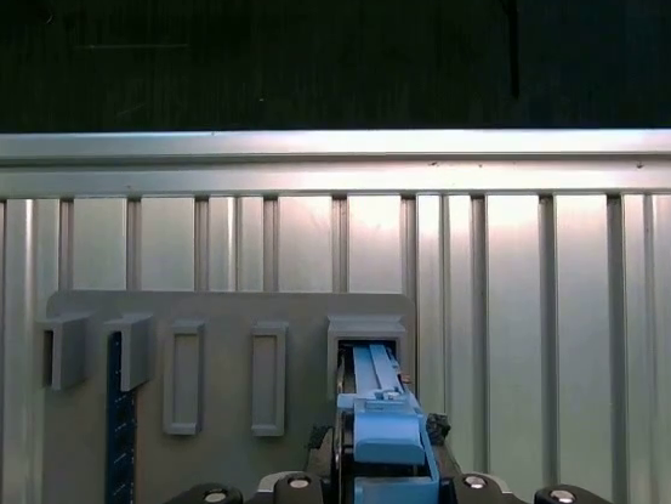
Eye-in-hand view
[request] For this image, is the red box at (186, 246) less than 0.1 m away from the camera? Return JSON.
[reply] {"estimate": null}
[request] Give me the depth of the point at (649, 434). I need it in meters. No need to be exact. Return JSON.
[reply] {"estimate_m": 0.27}
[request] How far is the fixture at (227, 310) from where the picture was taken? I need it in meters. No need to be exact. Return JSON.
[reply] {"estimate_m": 0.27}
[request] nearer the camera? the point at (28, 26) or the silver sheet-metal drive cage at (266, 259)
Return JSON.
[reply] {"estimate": null}
